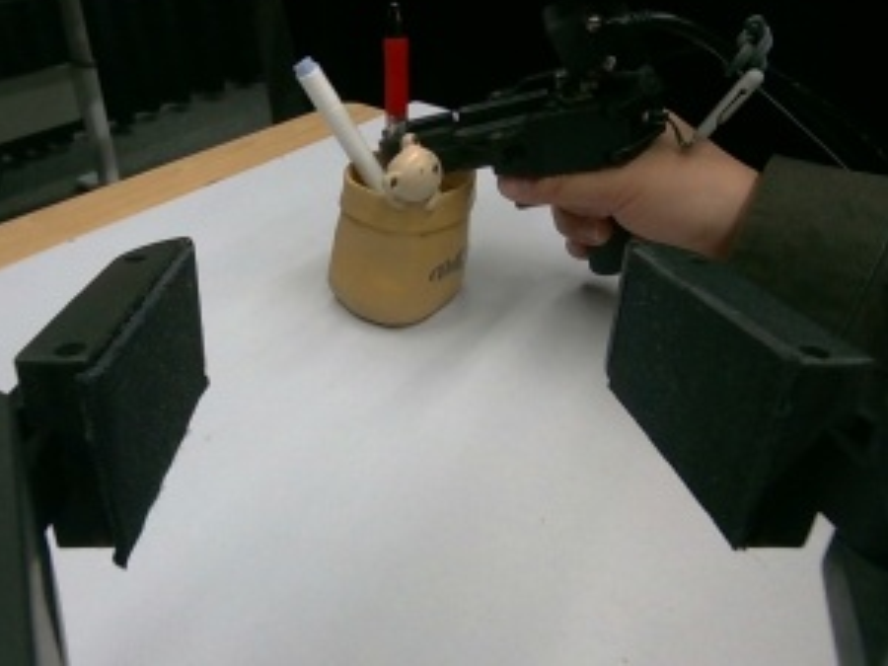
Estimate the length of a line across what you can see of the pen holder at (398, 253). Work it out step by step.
True span ≈ 7.2 cm
Opposite edges: (336, 244), (466, 248)
Span in pixels = √((466 - 336)² + (248 - 244)²) = 130 px
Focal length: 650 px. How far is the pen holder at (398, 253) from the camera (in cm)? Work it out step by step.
Depth = focal length × true span / span in pixels = 650 × 7.2 / 130 = 36.0 cm
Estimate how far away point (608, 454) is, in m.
0.29
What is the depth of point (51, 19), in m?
2.02
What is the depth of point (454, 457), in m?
0.29
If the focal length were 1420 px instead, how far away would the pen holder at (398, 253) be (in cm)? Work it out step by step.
Depth = focal length × true span / span in pixels = 1420 × 7.2 / 130 = 78.6 cm
